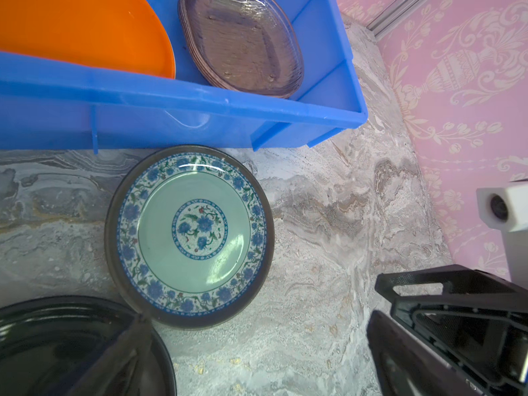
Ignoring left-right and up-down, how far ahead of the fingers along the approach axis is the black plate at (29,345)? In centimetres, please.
Approx. 1.8 cm.
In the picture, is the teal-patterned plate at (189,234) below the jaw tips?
No.
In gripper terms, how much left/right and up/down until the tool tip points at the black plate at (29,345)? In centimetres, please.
Shift it 13.5 cm to the left and 4.4 cm down.
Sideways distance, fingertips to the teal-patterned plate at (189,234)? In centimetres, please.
Something like 6.4 cm to the left.
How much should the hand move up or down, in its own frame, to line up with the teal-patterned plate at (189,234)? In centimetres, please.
The up/down move of the end effector in its own frame that lines it up with the teal-patterned plate at (189,234) is 3.6 cm down.
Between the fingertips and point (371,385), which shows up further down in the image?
In the image, point (371,385) appears further down.
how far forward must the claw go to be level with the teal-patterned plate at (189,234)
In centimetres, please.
10.8 cm more.
